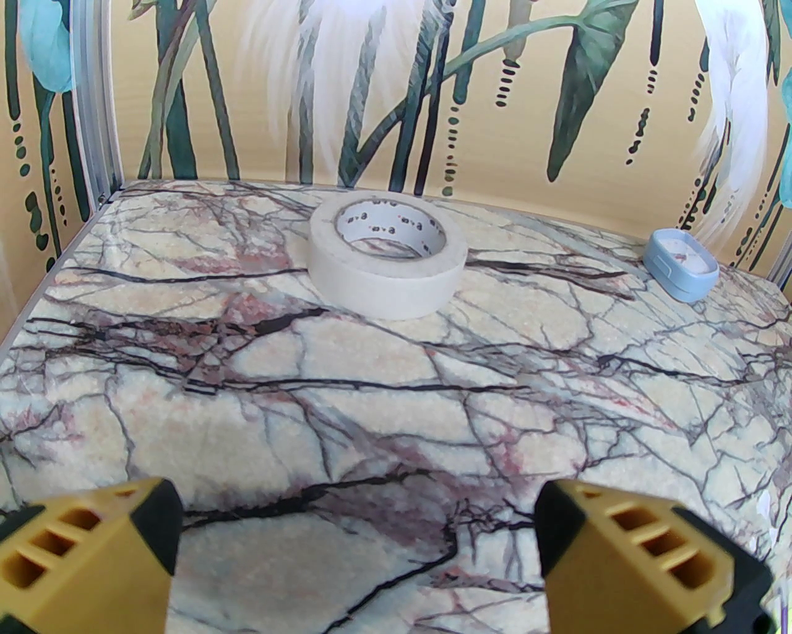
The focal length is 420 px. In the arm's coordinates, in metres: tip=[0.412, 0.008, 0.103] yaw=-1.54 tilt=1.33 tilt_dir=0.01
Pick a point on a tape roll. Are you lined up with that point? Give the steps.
Tape roll: at (387, 265)
Where the gripper would land if lowered straight down: (325, 570)
Gap right in the image ≈ 0.034 m
Gap up in the image ≈ 0.170 m
Image right, in the arm's axes = (cos(yaw), sin(yaw)) = (cos(-1.54), sin(-1.54)) = (0.031, -1.000)
Image up, in the arm's axes = (-sin(yaw), cos(yaw)) = (1.000, 0.031)
Move = gap right · image right + gap up · image up = 0.034 · (0.031, -1.000) + 0.170 · (1.000, 0.031) = (0.171, -0.029) m
New position = tip + move = (0.412, 0.008) + (0.171, -0.029) = (0.583, -0.021) m
Distance to move = √(0.171² + (-0.029)²) = 0.173 m
Lined up (within 0.02 m)? 0.173 ≥ 0.02, so no
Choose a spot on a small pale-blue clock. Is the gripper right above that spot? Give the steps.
Small pale-blue clock: at (680, 264)
Where the gripper would land if lowered straight down: (325, 570)
Gap right in the image ≈ 0.356 m
Gap up in the image ≈ 0.222 m
Image right, in the arm's axes = (cos(yaw), sin(yaw)) = (cos(-1.54), sin(-1.54)) = (0.031, -1.000)
Image up, in the arm's axes = (-sin(yaw), cos(yaw)) = (1.000, 0.031)
Move = gap right · image right + gap up · image up = 0.356 · (0.031, -1.000) + 0.222 · (1.000, 0.031) = (0.233, -0.349) m
New position = tip + move = (0.412, 0.008) + (0.233, -0.349) = (0.645, -0.341) m
Distance to move = √(0.233² + (-0.349)²) = 0.420 m
Lined up (within 0.02 m)? 0.420 ≥ 0.02, so no
